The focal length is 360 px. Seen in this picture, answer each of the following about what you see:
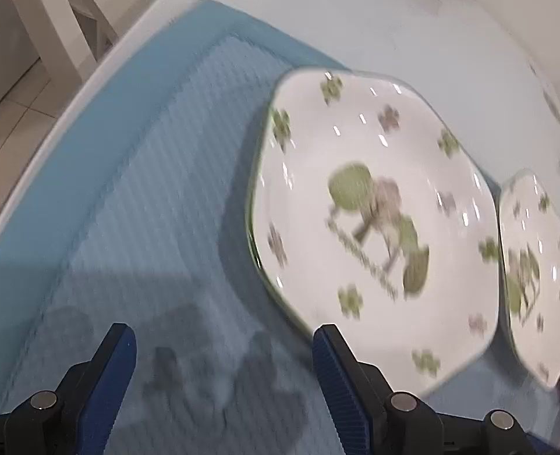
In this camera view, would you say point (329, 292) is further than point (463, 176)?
No

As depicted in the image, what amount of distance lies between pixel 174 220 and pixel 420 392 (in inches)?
5.90

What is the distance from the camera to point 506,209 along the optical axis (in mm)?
278

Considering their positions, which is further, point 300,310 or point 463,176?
point 463,176

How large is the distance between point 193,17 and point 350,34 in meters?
0.15

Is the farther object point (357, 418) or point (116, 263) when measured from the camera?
point (116, 263)

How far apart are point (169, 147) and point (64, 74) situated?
0.16 m

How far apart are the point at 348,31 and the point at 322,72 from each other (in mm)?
143

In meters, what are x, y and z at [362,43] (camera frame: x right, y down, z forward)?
(0.082, -0.168, 0.295)

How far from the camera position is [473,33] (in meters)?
0.47

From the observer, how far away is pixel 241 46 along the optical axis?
21.7 cm

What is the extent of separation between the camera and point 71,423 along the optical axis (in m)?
0.06

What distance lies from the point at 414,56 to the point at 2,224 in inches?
15.14

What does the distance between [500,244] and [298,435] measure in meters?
0.18

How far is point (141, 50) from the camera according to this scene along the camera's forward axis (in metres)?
0.19

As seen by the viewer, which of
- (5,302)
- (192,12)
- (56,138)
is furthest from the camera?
(192,12)

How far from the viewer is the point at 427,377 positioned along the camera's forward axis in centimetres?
16.6

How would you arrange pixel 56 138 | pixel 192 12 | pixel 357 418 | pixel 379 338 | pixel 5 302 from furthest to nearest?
pixel 192 12 > pixel 379 338 > pixel 56 138 > pixel 5 302 > pixel 357 418

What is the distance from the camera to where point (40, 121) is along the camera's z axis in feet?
2.73

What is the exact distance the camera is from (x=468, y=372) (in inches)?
8.75

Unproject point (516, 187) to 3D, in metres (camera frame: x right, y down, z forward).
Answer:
(0.217, -0.038, 0.275)

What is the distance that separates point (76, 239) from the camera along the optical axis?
14.3 cm

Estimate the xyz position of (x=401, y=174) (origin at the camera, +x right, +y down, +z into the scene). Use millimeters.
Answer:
(84, -36, 235)
